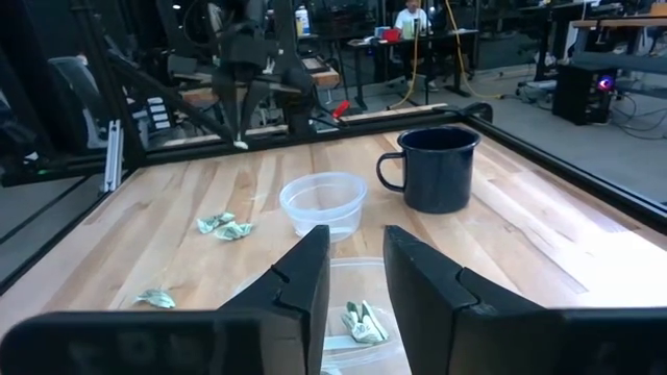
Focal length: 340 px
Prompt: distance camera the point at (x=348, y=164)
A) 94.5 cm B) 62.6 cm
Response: B

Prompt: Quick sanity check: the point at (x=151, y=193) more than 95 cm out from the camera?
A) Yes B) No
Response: B

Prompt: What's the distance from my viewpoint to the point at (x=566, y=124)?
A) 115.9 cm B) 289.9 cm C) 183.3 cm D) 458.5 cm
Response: B

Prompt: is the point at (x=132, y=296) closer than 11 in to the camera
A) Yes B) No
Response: B

